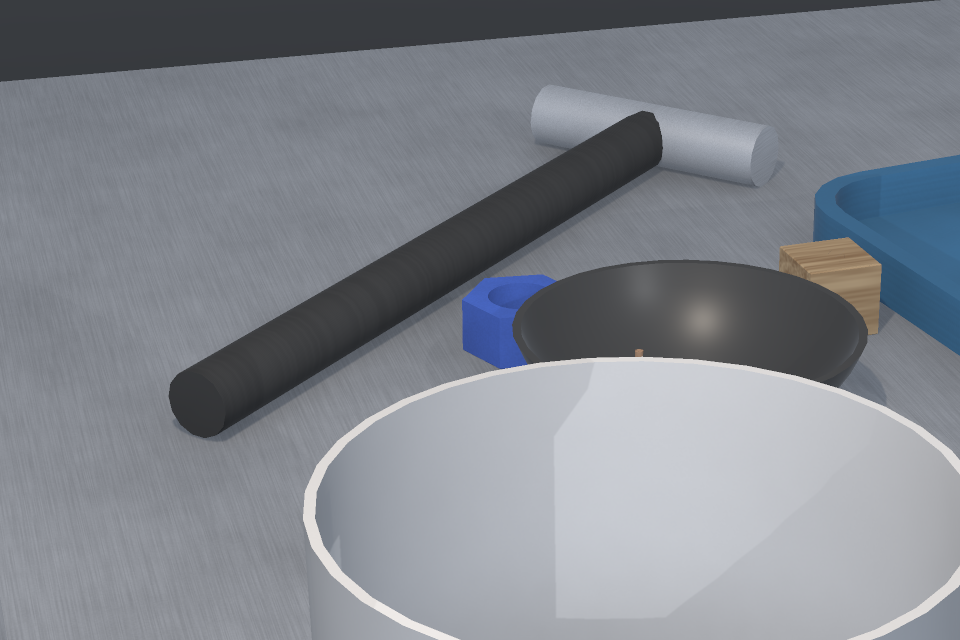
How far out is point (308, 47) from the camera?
11.140ft

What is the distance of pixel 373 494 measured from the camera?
2.264 feet

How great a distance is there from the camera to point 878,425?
689mm

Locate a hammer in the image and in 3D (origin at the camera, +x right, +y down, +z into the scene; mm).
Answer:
[471,243], at (-3, -30, 1001)

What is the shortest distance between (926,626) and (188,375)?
1.178 ft

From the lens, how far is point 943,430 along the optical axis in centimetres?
89.1

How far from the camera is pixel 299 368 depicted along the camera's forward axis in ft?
2.99

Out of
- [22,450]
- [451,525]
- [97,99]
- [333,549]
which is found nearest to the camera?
[333,549]

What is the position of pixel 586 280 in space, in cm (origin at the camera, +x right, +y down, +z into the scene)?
(3.9, -1.4, 93.0)

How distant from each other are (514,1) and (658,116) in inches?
97.73

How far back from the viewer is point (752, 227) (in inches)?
42.03

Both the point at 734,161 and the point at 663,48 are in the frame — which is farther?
the point at 663,48

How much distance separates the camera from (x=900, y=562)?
692 millimetres

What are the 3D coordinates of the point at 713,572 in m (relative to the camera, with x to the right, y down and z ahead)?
(0.067, 0.073, 0.738)

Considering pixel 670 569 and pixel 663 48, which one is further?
pixel 663 48

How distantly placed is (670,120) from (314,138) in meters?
0.17

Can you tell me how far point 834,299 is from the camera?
35.73 inches

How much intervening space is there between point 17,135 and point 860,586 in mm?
592
